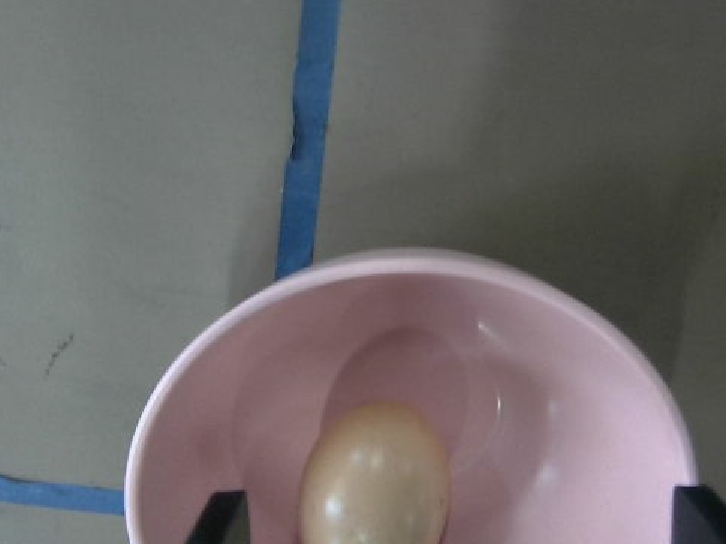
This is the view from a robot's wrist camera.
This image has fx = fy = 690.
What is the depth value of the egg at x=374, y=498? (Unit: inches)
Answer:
About 7.7 in
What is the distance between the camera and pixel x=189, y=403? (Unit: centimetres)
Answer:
About 17.4 cm
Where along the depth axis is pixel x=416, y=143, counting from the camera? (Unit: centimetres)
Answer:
About 19.0 cm
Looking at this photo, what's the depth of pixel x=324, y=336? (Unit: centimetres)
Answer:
About 19.8 cm
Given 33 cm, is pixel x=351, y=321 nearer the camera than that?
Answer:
Yes
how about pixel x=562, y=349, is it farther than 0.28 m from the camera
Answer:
No
